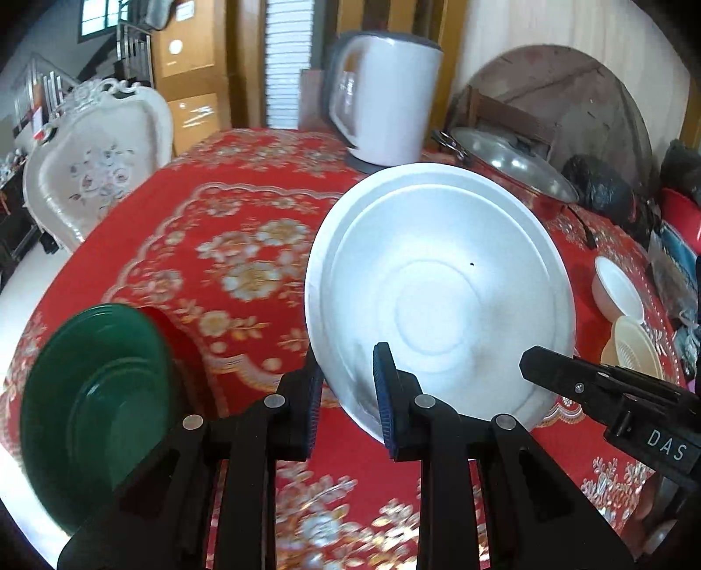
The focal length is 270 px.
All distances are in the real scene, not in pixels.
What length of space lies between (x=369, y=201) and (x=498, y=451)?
128 mm

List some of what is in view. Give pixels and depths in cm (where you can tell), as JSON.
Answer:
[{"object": "round table", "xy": [246, 245], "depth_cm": 29.1}, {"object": "white ornate chair", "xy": [96, 162]}, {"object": "white electric kettle", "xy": [386, 101], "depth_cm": 33.2}, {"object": "large white plate", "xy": [443, 289], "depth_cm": 17.0}, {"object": "cream plate", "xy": [631, 350]}, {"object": "lidded steel pot", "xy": [512, 171]}]

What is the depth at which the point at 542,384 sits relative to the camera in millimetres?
104

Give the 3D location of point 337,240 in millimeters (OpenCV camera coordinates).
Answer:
(-5, -23, 133)

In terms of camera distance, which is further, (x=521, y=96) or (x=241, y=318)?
(x=521, y=96)

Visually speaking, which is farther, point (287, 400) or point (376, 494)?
point (376, 494)

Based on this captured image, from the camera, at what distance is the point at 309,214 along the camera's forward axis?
1.102ft

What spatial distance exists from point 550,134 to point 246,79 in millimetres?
1160

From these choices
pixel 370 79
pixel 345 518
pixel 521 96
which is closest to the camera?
pixel 345 518

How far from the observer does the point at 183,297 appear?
23.8cm

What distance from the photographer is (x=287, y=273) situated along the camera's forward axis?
10.58 inches

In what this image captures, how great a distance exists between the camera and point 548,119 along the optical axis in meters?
0.685

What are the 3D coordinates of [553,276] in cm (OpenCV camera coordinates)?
(13.2, -0.7, 13.7)

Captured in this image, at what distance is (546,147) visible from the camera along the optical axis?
0.710 meters

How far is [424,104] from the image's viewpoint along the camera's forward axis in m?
0.340

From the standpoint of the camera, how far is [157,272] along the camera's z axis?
255 mm

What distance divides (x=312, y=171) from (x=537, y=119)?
34.38 inches

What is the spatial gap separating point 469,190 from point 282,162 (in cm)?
37.5
